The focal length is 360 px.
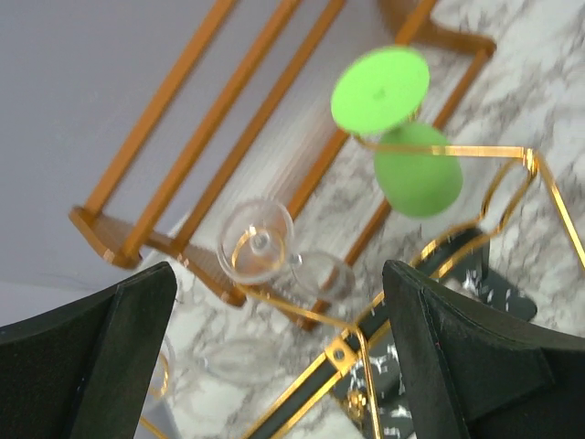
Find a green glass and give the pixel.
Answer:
[416,175]

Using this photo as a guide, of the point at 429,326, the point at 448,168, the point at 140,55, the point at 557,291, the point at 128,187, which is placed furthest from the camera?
the point at 140,55

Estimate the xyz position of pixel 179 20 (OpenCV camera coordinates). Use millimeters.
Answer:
(-151, -264, 460)

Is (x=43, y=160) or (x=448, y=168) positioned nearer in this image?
(x=448, y=168)

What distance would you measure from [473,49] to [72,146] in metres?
0.60

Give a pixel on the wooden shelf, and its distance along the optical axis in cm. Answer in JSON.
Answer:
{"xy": [106, 236], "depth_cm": 34.2}

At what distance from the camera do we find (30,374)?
0.07 m

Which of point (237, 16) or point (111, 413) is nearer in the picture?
point (111, 413)

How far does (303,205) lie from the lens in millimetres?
420

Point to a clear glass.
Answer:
(256,239)

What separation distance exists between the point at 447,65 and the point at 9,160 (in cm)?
64.4

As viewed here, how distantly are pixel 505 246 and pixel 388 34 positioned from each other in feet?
1.31

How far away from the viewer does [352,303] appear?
0.52 m

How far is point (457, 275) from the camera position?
451mm

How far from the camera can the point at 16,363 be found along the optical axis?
0.209 feet

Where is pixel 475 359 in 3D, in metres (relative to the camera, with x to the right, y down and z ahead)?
(0.038, 0.029, 0.075)

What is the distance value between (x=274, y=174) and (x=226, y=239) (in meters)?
0.28

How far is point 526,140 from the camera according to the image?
0.48 meters

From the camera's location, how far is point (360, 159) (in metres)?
0.58

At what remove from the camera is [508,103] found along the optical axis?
0.50 metres
